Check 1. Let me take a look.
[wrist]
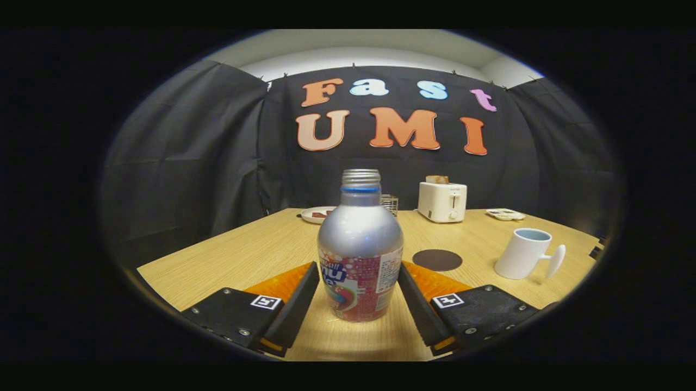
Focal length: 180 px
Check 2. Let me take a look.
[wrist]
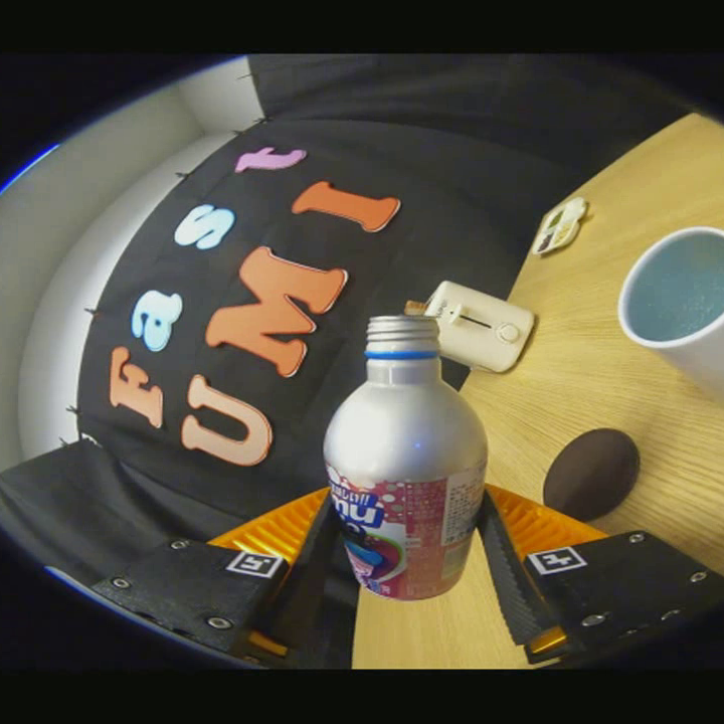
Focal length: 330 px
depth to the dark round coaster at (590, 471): 21 cm
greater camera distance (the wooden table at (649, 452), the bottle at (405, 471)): the wooden table
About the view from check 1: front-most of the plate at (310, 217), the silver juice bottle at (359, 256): the silver juice bottle
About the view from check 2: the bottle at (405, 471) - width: 6 cm
